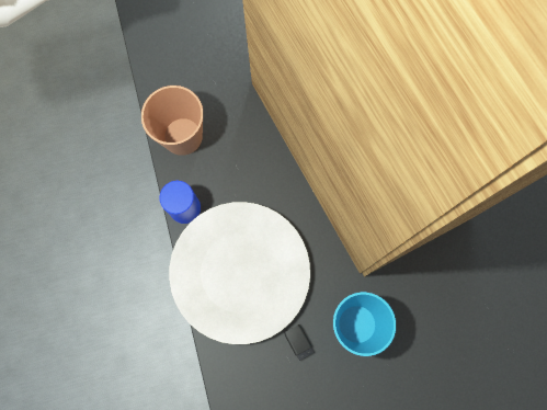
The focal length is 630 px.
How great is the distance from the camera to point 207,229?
0.97 m

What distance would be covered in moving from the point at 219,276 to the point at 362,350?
0.774ft

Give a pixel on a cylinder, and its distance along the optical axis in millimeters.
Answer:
[180, 202], 901 millimeters

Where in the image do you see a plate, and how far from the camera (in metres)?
(239, 273), 0.963 metres

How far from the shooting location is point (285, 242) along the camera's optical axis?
0.96m

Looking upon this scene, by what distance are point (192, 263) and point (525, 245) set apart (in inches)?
19.82

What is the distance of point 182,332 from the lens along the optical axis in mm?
1638

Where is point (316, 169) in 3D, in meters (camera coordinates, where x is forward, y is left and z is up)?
(0.869, -0.058, 0.049)

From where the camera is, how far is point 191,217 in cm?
95.3

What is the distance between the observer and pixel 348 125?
597 millimetres

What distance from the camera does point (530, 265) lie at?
38.02 inches

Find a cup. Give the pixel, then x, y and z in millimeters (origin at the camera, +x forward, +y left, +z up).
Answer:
(364, 323), at (947, -133, -175)

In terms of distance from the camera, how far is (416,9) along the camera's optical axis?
1.124ft

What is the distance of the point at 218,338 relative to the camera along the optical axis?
92.7 cm

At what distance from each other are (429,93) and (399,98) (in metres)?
0.05

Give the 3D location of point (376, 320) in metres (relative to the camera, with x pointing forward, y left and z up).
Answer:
(0.939, -0.150, -0.168)
